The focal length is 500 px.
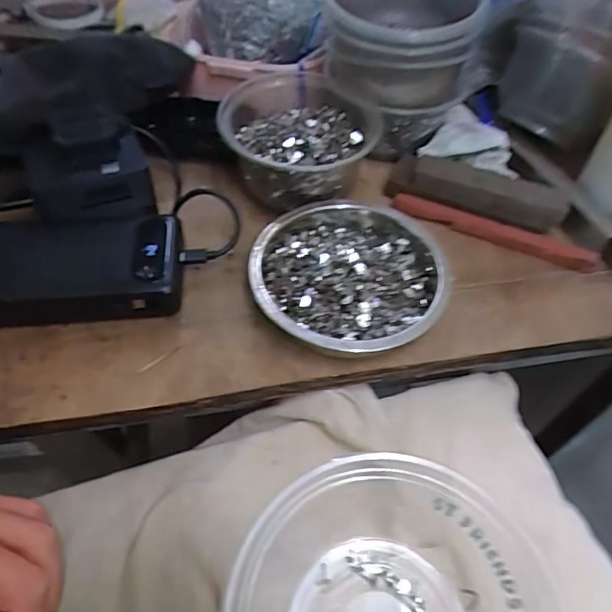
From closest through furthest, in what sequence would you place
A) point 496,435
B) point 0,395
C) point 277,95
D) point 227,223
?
point 0,395 < point 496,435 < point 227,223 < point 277,95

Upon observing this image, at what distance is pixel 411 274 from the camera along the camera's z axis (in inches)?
13.02

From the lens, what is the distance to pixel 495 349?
31.3cm

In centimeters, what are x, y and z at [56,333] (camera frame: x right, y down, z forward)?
(-15.5, 1.7, 31.0)

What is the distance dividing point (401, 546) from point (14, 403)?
0.747 feet

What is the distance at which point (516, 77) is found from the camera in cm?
41.2

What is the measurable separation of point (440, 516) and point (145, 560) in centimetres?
16.2

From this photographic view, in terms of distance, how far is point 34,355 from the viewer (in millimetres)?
299

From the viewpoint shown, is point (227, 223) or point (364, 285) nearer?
point (364, 285)

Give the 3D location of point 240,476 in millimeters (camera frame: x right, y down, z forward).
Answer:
(-38, 98, 289)

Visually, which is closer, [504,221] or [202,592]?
[202,592]

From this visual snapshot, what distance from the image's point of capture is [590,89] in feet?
1.223

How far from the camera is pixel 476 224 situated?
0.374m

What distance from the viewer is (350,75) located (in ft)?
1.242

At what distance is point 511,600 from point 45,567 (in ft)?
0.755

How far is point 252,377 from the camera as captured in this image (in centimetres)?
29.4

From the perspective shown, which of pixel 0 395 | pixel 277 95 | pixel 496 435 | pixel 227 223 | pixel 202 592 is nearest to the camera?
pixel 202 592

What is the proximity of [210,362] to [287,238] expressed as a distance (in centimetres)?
10.4

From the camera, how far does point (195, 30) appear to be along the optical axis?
0.532 m

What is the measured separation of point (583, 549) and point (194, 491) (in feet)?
0.722

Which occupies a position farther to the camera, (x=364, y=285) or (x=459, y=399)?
(x=459, y=399)

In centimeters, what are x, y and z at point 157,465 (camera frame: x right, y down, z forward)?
(-8.8, 9.4, 29.7)

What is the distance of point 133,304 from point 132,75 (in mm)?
209
